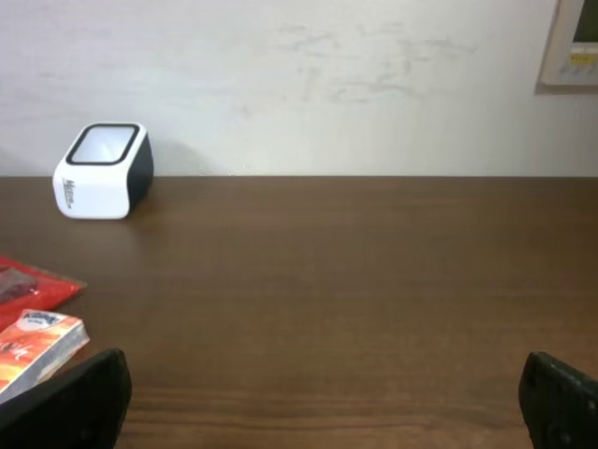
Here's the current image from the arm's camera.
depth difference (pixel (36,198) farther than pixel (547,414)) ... 493 millimetres
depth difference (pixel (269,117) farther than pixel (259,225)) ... 94 millimetres
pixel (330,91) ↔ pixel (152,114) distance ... 260 millimetres
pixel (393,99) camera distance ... 577 millimetres
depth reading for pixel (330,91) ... 574 millimetres
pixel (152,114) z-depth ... 598 millimetres
